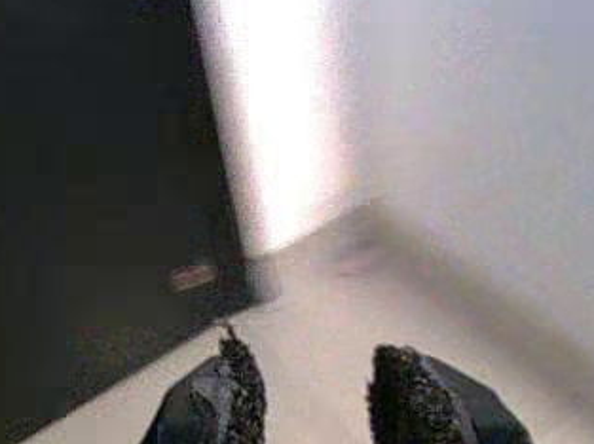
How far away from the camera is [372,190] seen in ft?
3.532

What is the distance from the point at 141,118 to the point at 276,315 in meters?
0.369

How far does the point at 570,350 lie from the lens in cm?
89.6

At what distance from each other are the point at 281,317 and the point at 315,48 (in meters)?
0.361

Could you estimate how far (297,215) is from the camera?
1.043 m

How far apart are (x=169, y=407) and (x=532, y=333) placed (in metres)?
0.902

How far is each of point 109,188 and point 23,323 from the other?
0.180m

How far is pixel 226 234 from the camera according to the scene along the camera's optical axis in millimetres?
961

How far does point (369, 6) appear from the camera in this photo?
908mm

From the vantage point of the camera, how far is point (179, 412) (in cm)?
8.8

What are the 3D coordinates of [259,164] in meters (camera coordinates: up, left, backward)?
(0.070, 0.050, -0.957)

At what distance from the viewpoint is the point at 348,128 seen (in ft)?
3.336

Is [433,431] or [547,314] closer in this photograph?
[433,431]

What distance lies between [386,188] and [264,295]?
0.220 m

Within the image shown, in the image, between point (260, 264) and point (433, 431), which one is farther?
point (260, 264)

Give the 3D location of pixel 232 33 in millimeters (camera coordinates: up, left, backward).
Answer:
(204, 73, -853)

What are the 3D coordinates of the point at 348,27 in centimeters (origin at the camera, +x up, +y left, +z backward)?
(22.7, -5.7, -93.4)

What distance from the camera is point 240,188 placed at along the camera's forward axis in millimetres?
939

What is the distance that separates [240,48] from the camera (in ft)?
2.843

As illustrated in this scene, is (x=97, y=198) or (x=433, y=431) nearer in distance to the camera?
(x=433, y=431)

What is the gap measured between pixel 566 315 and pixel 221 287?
0.421 metres
